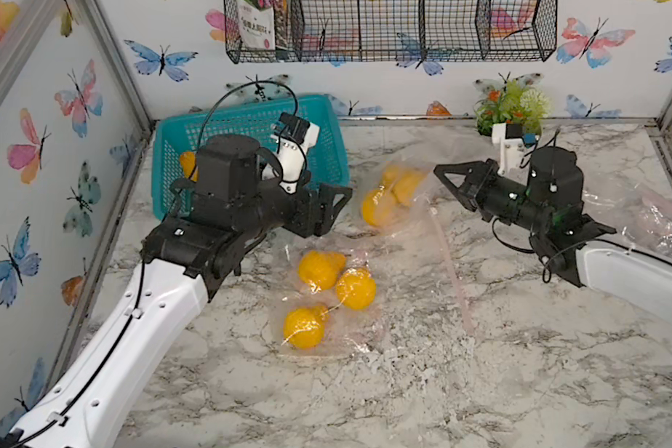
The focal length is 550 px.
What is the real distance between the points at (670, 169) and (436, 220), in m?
0.542
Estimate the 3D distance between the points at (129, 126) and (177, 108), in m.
0.111
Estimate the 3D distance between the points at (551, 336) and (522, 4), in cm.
58.7
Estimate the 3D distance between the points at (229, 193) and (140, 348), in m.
0.177
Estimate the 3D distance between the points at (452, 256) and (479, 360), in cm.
19.4
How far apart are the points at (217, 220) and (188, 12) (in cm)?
61.8
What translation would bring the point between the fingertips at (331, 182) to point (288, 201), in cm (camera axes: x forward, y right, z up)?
-10.1, -4.4, -2.3
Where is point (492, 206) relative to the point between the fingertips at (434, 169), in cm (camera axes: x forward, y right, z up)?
-7.7, 7.5, -5.4
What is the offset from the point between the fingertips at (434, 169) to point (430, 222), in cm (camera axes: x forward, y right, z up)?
18.2, 1.0, -9.8
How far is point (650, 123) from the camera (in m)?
1.260
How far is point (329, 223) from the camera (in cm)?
69.7
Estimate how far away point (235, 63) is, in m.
0.959
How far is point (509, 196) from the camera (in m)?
0.763
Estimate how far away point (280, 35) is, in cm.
92.7
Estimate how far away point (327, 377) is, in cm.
87.7
